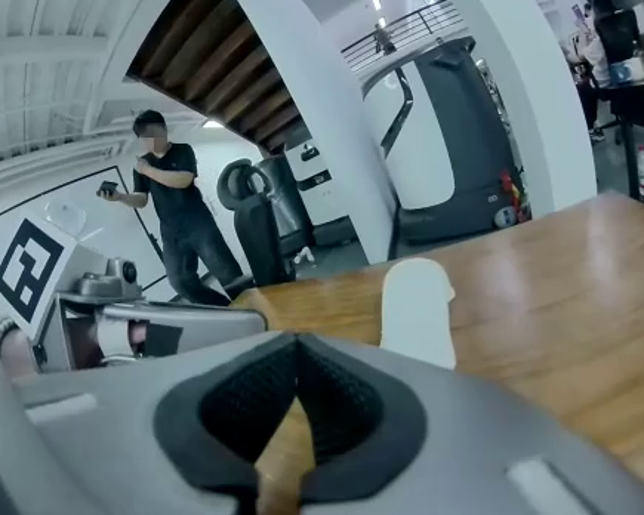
- Tell me the distance from the camera to the surface at (387, 203). (in feet) Digits only.
= 5.4
- Tell me the distance from the camera to the surface at (419, 246). (in feet) Digits only.
= 4.4
- Tell me the distance from the camera to the surface at (261, 206). (in feet) Digits only.
= 2.4
